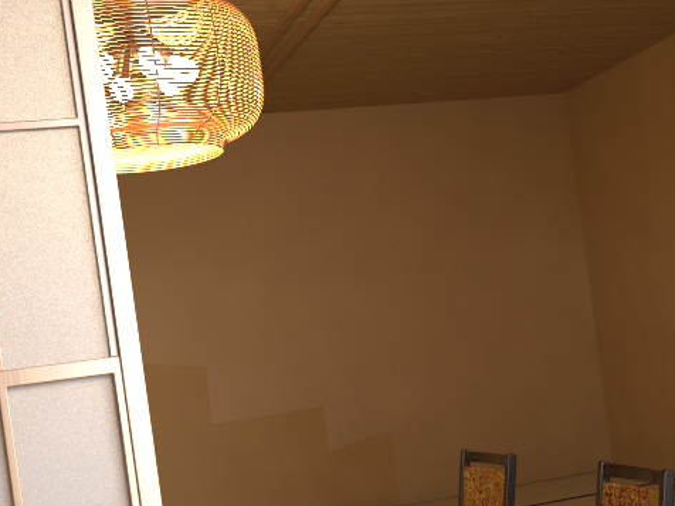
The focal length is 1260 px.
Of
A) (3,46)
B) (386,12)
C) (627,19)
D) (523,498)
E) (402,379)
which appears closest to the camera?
(3,46)

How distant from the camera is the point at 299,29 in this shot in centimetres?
592

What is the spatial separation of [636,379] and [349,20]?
3179 mm

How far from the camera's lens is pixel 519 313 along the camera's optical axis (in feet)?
26.6

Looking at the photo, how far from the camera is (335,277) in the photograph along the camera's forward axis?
25.6 ft

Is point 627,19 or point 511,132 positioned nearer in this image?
point 627,19

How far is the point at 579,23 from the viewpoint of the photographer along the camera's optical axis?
6.52 m

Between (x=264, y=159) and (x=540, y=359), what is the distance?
2.19 meters

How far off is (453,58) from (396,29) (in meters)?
0.86

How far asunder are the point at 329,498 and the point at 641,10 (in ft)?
11.0

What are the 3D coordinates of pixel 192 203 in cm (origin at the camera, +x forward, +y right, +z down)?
(761, -86, -29)

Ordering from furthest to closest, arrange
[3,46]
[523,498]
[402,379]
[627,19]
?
[402,379] > [523,498] > [627,19] > [3,46]

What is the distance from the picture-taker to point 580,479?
25.5ft

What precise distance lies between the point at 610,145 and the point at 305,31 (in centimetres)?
266

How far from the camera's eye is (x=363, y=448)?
7.71 m

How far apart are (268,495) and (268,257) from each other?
56.8 inches

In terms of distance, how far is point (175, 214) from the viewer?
7.57m

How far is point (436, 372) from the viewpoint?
7897 millimetres

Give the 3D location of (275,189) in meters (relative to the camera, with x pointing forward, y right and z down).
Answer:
(7.75, -0.37, -0.38)

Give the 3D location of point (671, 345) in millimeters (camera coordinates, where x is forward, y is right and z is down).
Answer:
(7329, 1973, 540)

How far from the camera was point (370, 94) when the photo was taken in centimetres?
762

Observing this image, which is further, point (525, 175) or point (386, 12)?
point (525, 175)

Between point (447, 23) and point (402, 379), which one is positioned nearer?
point (447, 23)
